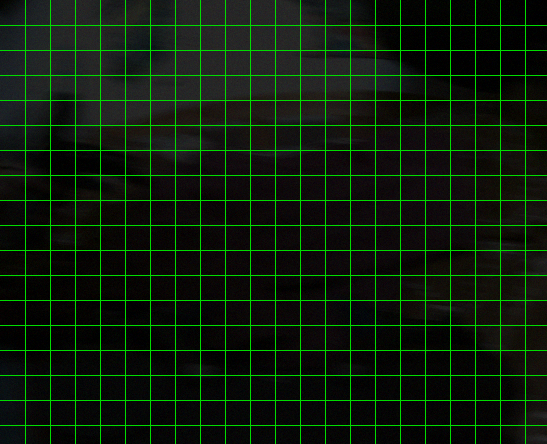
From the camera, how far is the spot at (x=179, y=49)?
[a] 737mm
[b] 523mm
b
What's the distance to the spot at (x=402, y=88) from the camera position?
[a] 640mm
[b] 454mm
b
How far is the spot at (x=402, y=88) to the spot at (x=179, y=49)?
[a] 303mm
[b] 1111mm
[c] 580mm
c
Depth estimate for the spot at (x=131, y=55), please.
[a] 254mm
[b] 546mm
b
